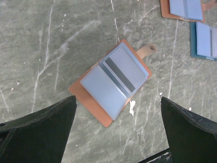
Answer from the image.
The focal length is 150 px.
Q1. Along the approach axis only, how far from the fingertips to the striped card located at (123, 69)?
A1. about 129 millimetres

